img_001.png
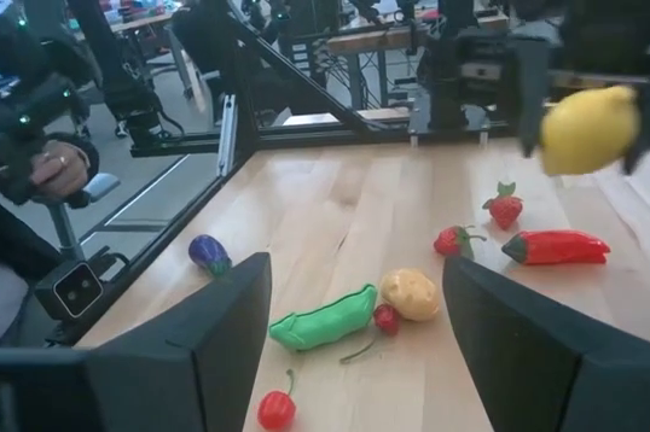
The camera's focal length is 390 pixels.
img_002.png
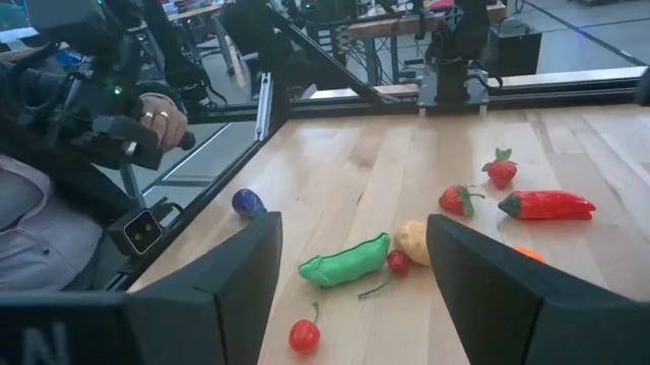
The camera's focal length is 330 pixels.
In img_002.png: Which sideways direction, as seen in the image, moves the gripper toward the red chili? Right.
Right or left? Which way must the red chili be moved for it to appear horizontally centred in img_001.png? Left.
